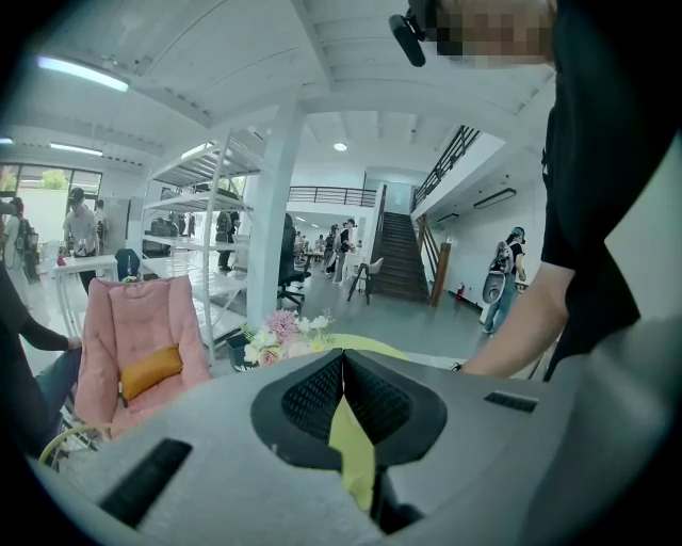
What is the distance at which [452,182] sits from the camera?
2535 mm

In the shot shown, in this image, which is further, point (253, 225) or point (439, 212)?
point (439, 212)

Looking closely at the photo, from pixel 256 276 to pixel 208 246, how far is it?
0.525 meters

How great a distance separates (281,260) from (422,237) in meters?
4.213

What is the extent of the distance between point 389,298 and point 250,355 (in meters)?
3.211

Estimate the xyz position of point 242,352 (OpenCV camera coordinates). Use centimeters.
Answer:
(-80.6, 68.4, 112.0)

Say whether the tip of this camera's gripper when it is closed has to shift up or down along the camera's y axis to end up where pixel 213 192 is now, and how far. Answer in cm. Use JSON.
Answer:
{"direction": "up", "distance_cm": 63.0}

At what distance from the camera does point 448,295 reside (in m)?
4.051

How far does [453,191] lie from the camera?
2630mm

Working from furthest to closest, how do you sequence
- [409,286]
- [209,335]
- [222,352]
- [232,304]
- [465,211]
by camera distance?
[465,211]
[409,286]
[232,304]
[222,352]
[209,335]

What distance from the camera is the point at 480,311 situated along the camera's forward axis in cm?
291.2

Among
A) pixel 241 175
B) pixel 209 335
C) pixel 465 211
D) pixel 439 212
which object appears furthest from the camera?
pixel 439 212

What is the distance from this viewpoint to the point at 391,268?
3869 millimetres

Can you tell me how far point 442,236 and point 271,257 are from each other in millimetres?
5458

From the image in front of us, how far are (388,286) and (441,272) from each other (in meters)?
1.156

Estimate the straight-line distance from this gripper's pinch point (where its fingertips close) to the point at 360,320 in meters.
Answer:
2.083

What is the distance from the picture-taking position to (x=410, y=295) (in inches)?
128.26

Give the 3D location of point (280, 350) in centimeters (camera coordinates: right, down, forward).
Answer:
(-10.1, 13.7, 24.7)

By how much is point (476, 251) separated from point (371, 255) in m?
2.833

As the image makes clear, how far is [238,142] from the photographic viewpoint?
14.730 feet

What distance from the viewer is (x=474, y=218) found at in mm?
3430

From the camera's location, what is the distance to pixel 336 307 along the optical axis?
7.853ft

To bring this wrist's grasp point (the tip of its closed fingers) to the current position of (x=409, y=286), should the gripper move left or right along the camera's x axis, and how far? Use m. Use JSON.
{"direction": "right", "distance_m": 1.539}

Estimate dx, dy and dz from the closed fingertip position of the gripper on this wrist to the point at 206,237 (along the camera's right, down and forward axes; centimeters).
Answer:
(-102.8, -29.7, 89.6)

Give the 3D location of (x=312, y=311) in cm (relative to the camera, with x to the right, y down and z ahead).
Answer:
(-37.6, 57.7, 212.2)

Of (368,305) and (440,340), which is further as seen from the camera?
(368,305)

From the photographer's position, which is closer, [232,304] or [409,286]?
[232,304]
